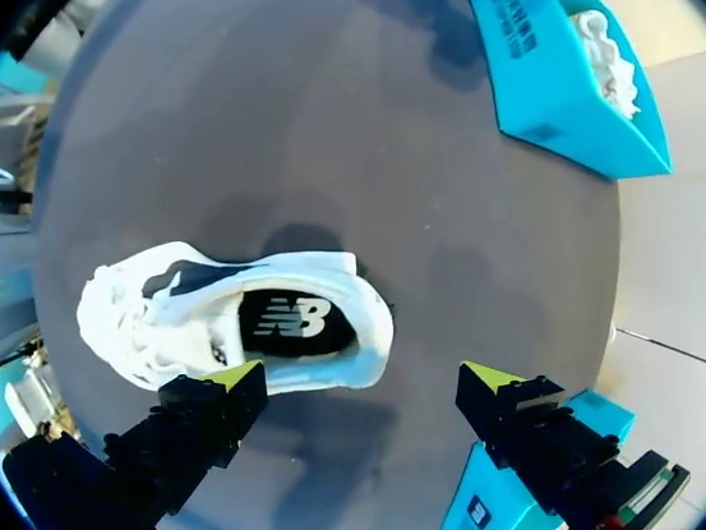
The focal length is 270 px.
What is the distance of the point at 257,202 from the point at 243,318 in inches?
3.91

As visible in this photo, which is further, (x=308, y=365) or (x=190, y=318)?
(x=308, y=365)

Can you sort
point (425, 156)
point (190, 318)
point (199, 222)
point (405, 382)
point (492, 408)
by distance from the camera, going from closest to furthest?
point (492, 408) → point (190, 318) → point (199, 222) → point (425, 156) → point (405, 382)

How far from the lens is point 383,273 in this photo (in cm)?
24.3

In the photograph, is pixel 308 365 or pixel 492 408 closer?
pixel 492 408

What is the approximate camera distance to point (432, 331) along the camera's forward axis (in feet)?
0.846

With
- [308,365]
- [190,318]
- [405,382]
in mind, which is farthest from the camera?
[405,382]

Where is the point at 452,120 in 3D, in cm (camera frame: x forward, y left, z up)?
(23.8, -10.3, 15.1)

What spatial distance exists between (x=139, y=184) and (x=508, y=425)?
0.318 metres

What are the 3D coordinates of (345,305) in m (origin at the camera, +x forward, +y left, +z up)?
(0.141, 0.004, -0.022)

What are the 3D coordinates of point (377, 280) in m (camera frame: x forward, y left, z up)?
(0.243, -0.022, -0.014)

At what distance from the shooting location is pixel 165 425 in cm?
5.0

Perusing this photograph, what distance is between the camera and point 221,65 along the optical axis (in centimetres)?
19.5

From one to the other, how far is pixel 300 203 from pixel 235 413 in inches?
7.14

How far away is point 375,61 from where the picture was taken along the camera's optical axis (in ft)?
0.719

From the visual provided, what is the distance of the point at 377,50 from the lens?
218 mm

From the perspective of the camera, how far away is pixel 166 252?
0.624 ft

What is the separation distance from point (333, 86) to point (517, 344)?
1.175ft

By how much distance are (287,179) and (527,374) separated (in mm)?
381

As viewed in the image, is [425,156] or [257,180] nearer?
[257,180]

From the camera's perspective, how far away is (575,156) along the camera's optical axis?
254 millimetres

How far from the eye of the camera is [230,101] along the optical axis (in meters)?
0.203

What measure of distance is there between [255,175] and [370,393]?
23.8 cm
